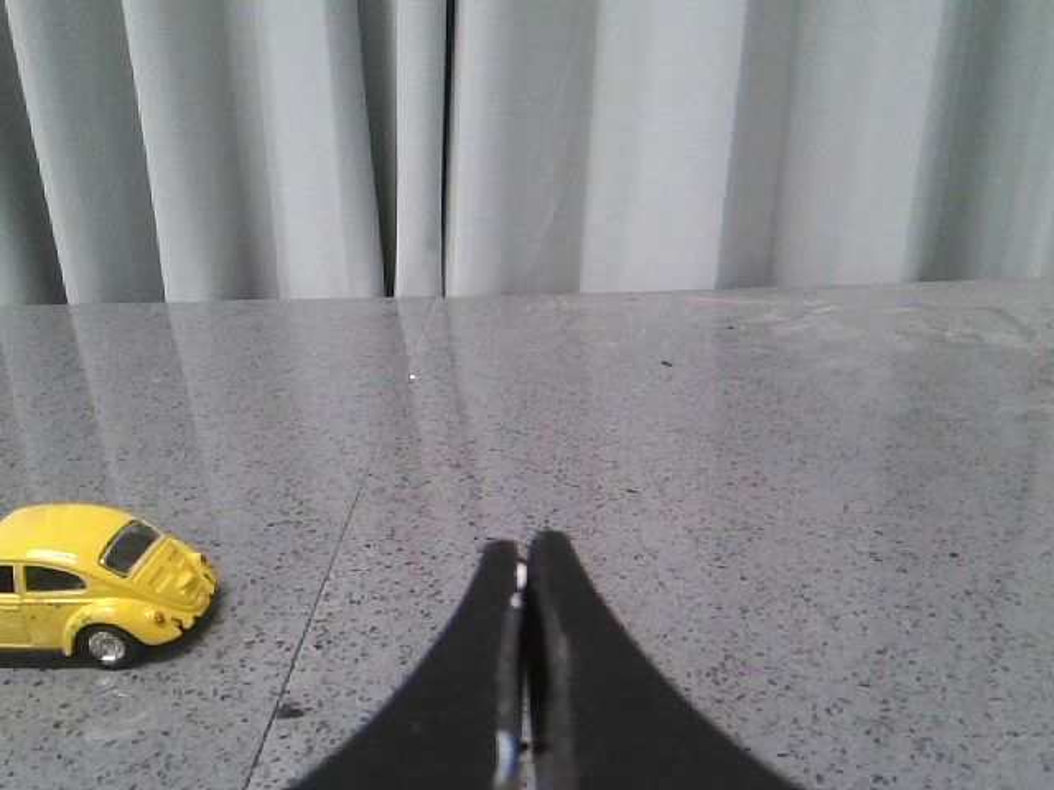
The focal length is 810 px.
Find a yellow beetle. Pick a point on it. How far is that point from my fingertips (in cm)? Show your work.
Where the fingertips would meet: at (542, 598), depth ≈ 11.7 cm
Yellow beetle: at (96, 585), depth ≈ 25.7 cm
Ahead = object depth − fingertip depth = 25.7 − 11.7 = 14.0 cm
Right of the fingertips ≈ -13.7 cm
Down from the fingertips ≈ 3.4 cm
Straight-line distance = √(ahead² + right² + down²) = √(14.0² + (-13.7)² + 3.4²) = 19.9 cm
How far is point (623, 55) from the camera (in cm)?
65.2
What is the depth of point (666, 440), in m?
0.412
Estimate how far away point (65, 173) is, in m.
0.679
